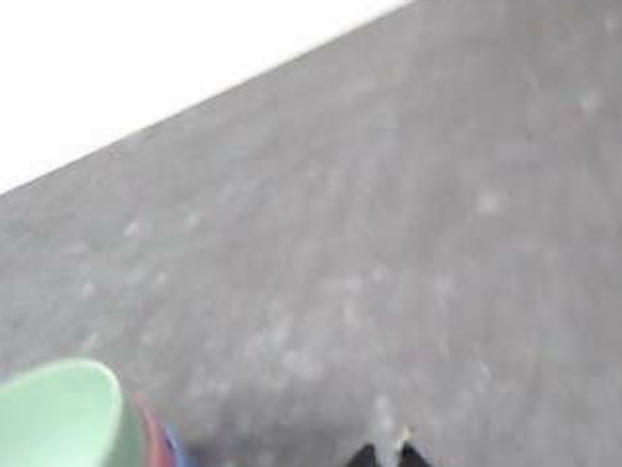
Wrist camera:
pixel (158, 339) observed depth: 603mm
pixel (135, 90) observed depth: 937mm
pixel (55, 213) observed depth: 910mm
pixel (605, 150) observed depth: 476mm
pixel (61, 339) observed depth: 688mm
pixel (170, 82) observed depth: 921mm
